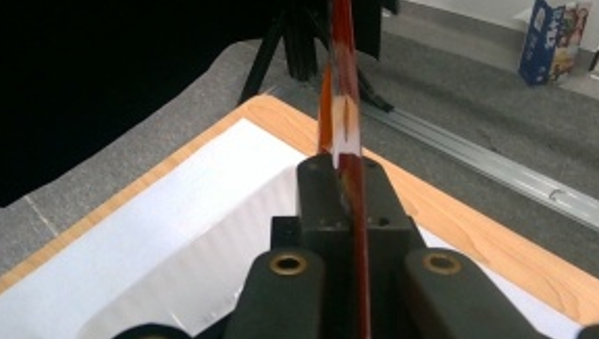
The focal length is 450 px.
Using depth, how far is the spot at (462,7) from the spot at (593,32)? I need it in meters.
0.448 meters
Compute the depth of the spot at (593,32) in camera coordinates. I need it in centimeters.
140.7 centimeters
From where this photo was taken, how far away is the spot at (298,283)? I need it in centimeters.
6.6 centimeters
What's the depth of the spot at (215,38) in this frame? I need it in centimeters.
147.4 centimeters
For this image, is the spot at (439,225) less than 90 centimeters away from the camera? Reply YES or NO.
YES
